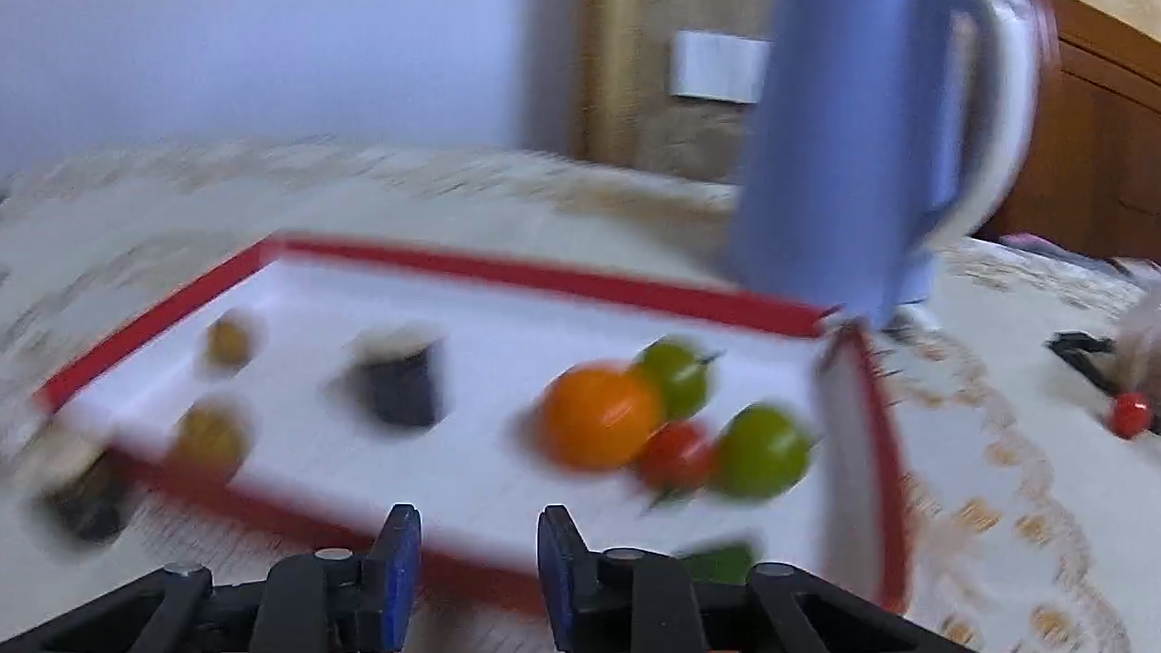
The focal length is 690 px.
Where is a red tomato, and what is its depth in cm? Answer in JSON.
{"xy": [678, 460], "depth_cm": 23.3}
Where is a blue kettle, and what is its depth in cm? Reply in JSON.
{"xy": [897, 46], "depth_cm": 29.3}
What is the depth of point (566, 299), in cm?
33.9
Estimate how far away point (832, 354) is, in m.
0.300
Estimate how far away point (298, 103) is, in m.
0.985
